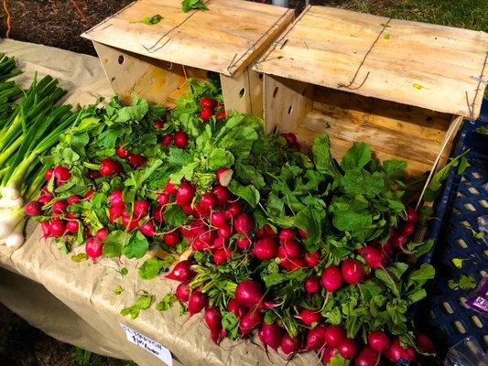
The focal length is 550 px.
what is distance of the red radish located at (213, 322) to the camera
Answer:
34.4 in
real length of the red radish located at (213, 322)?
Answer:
2.2 in
